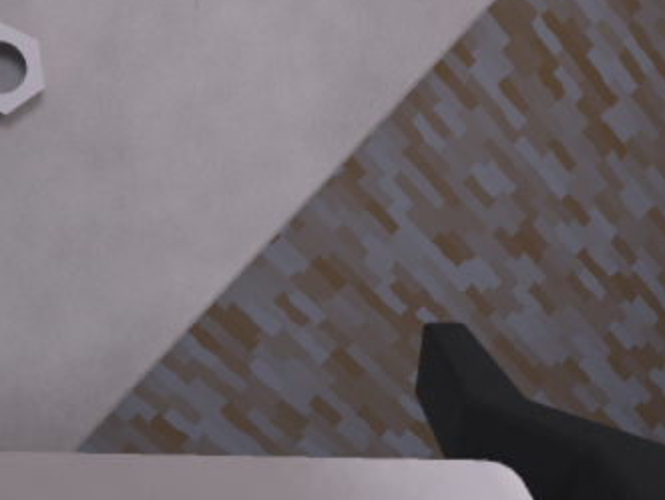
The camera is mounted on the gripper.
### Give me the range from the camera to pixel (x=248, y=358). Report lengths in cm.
It's 121.4 cm away.

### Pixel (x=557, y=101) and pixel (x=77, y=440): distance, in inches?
My estimate is 49.4 in.

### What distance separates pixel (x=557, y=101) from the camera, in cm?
Roughly 133.0 cm.

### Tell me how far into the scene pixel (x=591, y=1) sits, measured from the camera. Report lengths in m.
Somewhere near 1.313 m.

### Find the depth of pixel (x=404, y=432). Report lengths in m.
Maybe 1.360 m.

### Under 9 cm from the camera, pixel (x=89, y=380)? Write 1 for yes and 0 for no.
0

